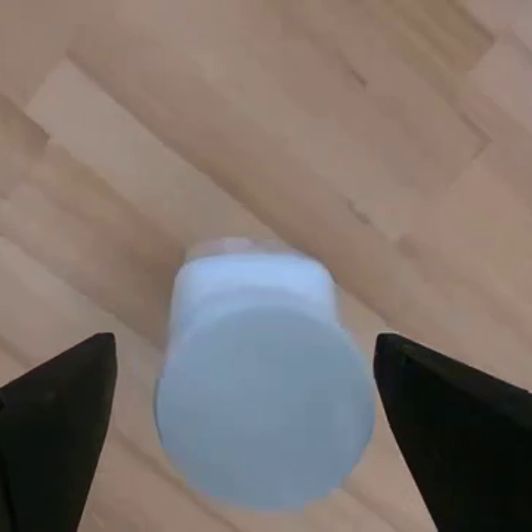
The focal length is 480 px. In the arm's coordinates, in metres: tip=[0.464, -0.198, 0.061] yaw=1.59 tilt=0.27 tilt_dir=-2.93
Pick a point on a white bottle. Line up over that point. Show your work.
White bottle: pixel (257, 371)
Spot straight below the gripper: (253, 350)
Error right in the image ≈ 0.000 m
Error up in the image ≈ 0.002 m
Image right, in the arm's axes = (cos(yaw), sin(yaw)) = (cos(1.59), sin(1.59)) = (-0.019, 1.000)
Image up, in the arm's axes = (-sin(yaw), cos(yaw)) = (-1.000, -0.019)
Move = error right · image right + error up · image up = 0.000 · (-0.019, 1.000) + 0.002 · (-1.000, -0.019) = (-0.002, 0.000) m
New position = tip + move = (0.464, -0.198) + (-0.002, 0.000) = (0.462, -0.198) m
Length of the move = √((-0.002)² + 0.000²) = 0.002 m
Lined up before the move (within 0.02 m)? 0.002 < 0.02, so yes
